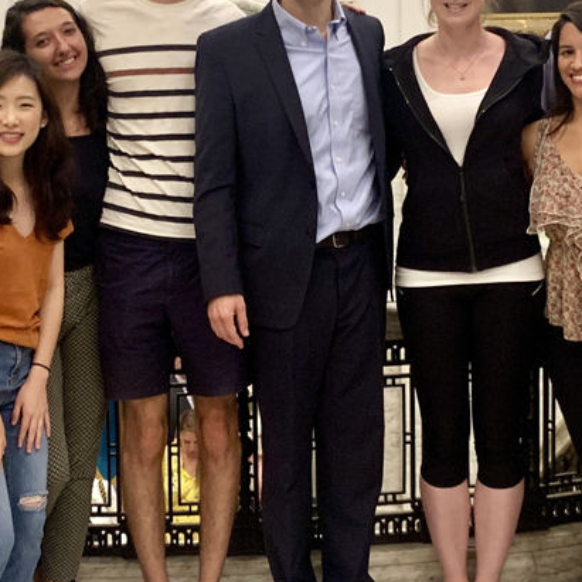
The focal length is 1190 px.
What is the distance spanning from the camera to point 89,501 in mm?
3833

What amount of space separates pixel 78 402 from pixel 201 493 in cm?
49

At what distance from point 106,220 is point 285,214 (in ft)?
1.81

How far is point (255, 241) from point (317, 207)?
0.68 feet

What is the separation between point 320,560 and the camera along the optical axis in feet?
13.4

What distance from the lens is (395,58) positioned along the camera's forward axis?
3.60 metres

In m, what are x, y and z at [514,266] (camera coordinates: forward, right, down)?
(3.54, 0.67, -0.07)

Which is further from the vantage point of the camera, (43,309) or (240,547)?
(240,547)

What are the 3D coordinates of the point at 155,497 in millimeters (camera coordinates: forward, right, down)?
(3780, -423, 642)

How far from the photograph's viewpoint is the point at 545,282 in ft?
11.7

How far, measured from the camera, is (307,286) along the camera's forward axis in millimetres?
3534

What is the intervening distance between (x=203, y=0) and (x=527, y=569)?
219cm

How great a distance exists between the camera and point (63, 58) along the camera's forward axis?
11.4 feet

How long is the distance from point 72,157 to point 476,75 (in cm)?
121

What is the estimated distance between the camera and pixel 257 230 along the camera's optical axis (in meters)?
3.50

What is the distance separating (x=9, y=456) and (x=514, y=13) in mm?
7368

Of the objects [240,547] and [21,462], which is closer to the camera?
[21,462]

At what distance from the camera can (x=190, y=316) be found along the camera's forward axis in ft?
11.8

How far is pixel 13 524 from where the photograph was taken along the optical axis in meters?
3.41

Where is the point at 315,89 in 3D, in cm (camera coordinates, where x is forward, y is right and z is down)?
(352, 7, -60)
